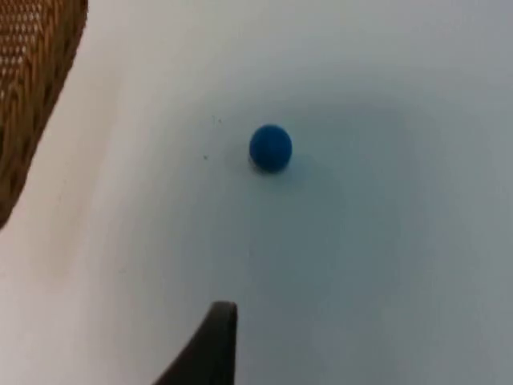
the ball at x=270, y=148 breadth - 40mm.
